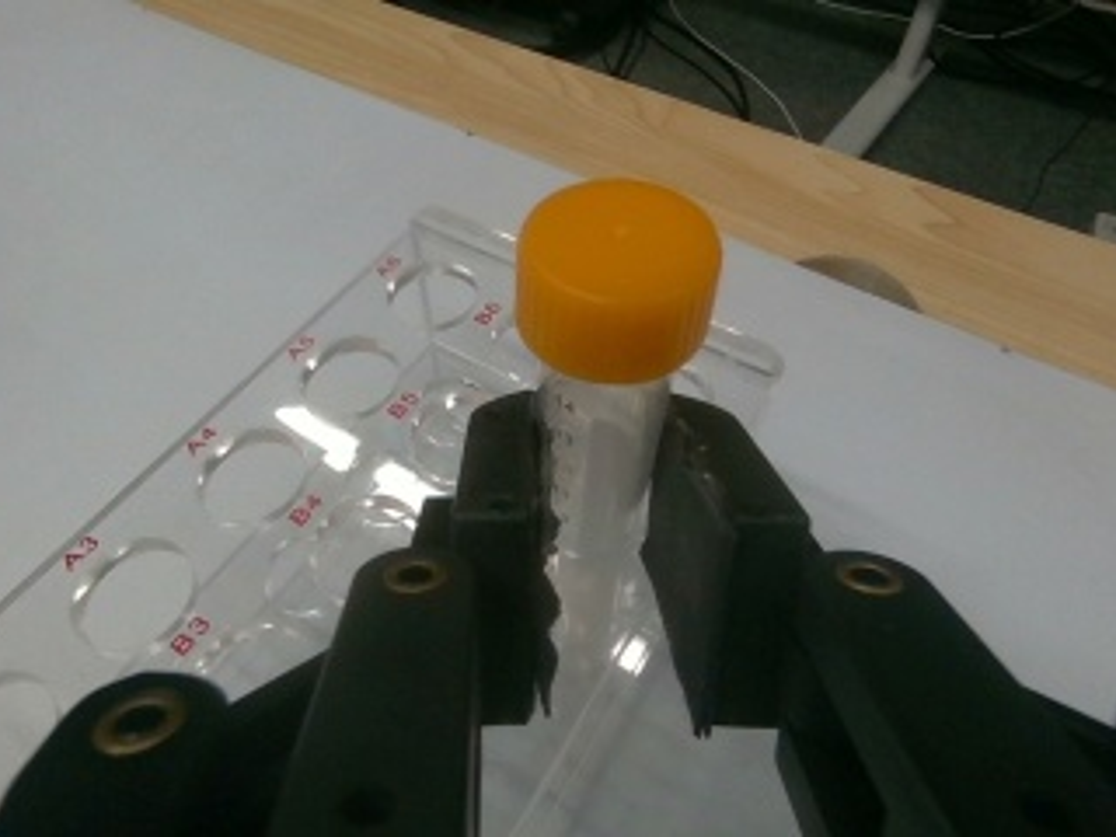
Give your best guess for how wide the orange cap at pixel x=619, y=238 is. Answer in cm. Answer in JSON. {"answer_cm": 1.6}
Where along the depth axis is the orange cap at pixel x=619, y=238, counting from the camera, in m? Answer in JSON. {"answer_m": 0.063}
